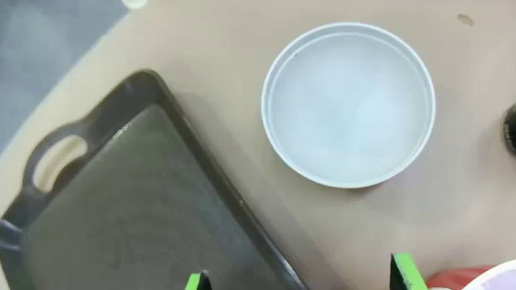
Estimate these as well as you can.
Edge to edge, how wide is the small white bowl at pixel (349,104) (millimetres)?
About 110 mm
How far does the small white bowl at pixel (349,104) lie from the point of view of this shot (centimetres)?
About 25.2 cm
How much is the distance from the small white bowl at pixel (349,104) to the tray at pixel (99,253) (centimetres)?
About 25.5 cm
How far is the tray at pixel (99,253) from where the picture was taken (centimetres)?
About 25.8 cm
